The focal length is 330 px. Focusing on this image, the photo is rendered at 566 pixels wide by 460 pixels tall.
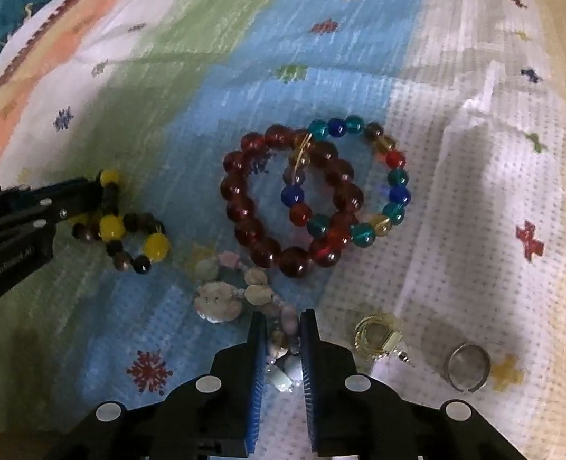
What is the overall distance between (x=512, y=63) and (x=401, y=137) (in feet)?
0.366

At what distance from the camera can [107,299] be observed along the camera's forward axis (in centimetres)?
15.0

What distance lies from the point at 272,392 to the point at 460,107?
166 mm

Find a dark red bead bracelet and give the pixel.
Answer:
(289, 202)

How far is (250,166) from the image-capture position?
6.30 inches

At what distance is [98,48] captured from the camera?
249 mm

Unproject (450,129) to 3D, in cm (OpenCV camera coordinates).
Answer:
(8.3, -5.1, 14.1)

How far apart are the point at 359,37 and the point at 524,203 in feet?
0.463

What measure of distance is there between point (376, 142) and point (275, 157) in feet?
0.163

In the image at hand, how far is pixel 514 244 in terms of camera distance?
0.379ft

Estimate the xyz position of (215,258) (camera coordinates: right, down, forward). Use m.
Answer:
(-0.031, 0.013, 0.147)

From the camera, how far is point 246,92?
0.179 metres

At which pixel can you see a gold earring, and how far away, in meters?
[376,336], 0.118 meters

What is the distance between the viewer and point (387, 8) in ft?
0.620

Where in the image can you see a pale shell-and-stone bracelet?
(236, 294)

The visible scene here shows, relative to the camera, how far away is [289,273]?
0.440 ft

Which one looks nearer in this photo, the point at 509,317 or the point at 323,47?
the point at 509,317

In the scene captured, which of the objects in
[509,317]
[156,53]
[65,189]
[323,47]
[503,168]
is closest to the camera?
[509,317]

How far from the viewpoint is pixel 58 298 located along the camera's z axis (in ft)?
0.507

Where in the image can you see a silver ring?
(469, 365)

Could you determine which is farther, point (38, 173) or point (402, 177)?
point (38, 173)

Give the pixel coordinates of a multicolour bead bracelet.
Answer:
[374,180]
